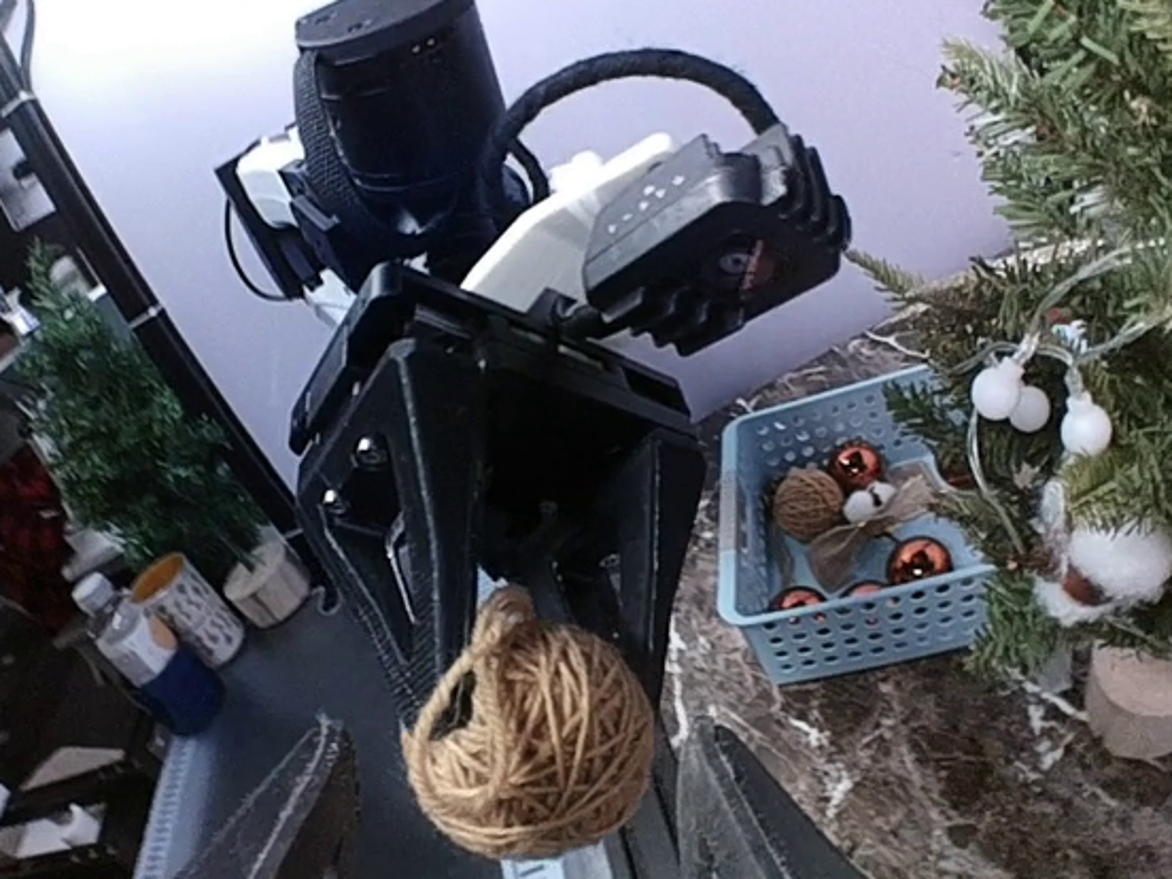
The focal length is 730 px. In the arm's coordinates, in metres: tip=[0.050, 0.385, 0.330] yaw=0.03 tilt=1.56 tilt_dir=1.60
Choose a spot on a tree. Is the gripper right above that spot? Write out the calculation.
Tree: at (1109, 202)
Going straight down, the gripper lands: below the picture
Offset right in the picture ≈ 0.198 m
Offset up in the picture ≈ 0.118 m
Picture right, in the arm's axes = (cos(yaw), sin(yaw)) = (cos(0.03), sin(0.03)) = (1.000, 0.030)
Picture up, in the arm's axes = (-sin(yaw), cos(yaw)) = (-0.030, 1.000)
Move = offset right × picture right + offset up × picture up = 0.198 × (1.000, 0.030) + 0.118 × (-0.030, 1.000) = (0.194, 0.124) m
Goal = tip + move = (0.050, 0.385) + (0.194, 0.124) = (0.244, 0.509) m
Distance to move = √(0.194² + 0.124²) = 0.230 m
Lined up (within 0.02 m)? 0.230 ≥ 0.02, so no
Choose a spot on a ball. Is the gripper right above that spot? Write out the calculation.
Ball: at (531, 733)
Going straight down, the gripper lands: below the picture
Offset right in the picture ≈ -0.006 m
Offset up in the picture ≈ 0.021 m
Picture right, in the arm's axes = (cos(yaw), sin(yaw)) = (cos(0.03), sin(0.03)) = (1.000, 0.030)
Picture up, in the arm's axes = (-sin(yaw), cos(yaw)) = (-0.030, 1.000)
Move = offset right × picture right + offset up × picture up = -0.006 × (1.000, 0.030) + 0.021 × (-0.030, 1.000) = (-0.007, 0.021) m
Goal = tip + move = (0.050, 0.385) + (-0.007, 0.021) = (0.043, 0.406) m
Distance to move = √((-0.007)² + 0.021²) = 0.022 m
Lined up (within 0.02 m)? 0.022 ≥ 0.02, so no
